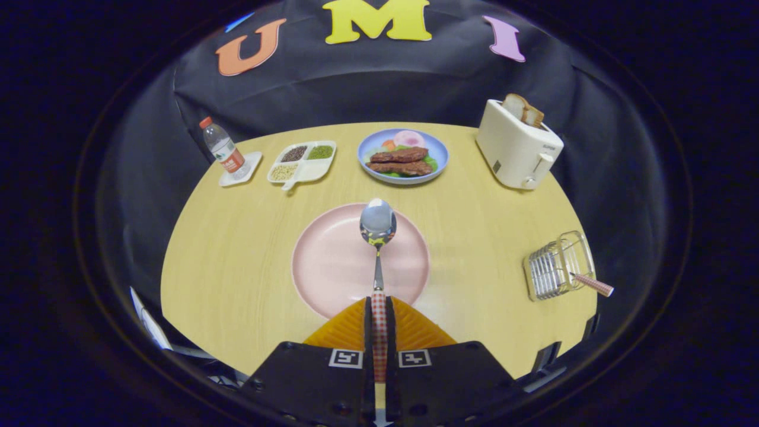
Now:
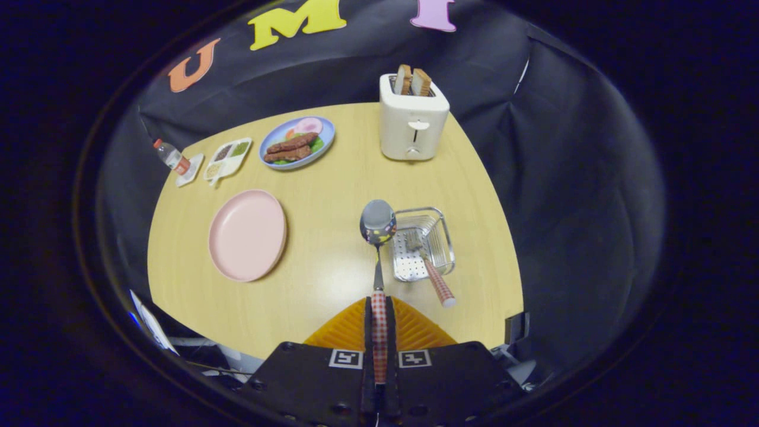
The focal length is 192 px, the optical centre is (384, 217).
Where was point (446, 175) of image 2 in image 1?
[547, 205]
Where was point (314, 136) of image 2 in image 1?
[425, 151]
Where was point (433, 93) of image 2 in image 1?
[544, 128]
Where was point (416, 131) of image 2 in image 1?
[539, 162]
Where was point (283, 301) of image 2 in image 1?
hidden
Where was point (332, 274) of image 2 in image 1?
[481, 306]
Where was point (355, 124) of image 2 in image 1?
[457, 145]
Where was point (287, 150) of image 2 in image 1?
[401, 162]
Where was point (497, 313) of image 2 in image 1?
[583, 320]
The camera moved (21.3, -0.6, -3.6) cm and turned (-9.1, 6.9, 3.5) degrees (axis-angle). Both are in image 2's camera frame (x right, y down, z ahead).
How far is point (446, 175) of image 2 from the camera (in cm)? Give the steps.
In image 1: (547, 205)
Lens distortion: too large to triangulate
Depth by eye ≈ 41.3 cm
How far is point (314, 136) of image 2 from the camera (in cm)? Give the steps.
In image 1: (425, 151)
Lens distortion: too large to triangulate
Depth by eye ≈ 41.7 cm
